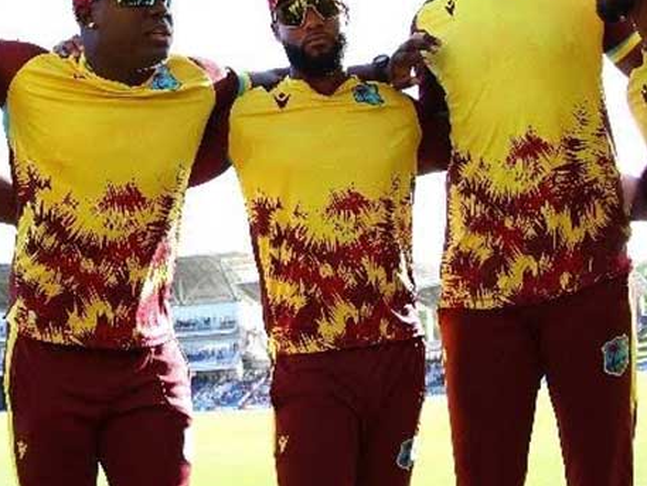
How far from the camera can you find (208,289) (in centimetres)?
4268

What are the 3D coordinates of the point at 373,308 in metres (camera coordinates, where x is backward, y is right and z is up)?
(-4.51, 0.15, -0.21)

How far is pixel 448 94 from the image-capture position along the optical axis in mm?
4628

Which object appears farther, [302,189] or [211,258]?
[211,258]

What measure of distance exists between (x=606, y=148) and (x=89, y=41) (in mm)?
1732

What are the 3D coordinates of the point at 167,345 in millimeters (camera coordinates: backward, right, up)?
(-4568, -516, -339)

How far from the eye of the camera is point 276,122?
4705 millimetres

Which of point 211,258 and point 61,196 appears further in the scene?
point 211,258

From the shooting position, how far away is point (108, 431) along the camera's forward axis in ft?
14.5

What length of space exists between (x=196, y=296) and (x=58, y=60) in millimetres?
38367

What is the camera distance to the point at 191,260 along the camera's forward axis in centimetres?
4163

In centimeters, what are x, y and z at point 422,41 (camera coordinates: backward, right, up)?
(-467, 32, 67)

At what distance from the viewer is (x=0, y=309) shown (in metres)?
39.8

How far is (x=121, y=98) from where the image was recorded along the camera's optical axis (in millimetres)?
4607

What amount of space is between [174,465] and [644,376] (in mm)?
27509

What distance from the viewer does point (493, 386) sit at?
170 inches

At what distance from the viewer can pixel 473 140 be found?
4.53 meters

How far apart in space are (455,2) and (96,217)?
1402 mm

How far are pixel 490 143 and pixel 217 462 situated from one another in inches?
458

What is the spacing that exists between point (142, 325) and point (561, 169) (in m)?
1.40

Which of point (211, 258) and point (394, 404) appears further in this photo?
point (211, 258)
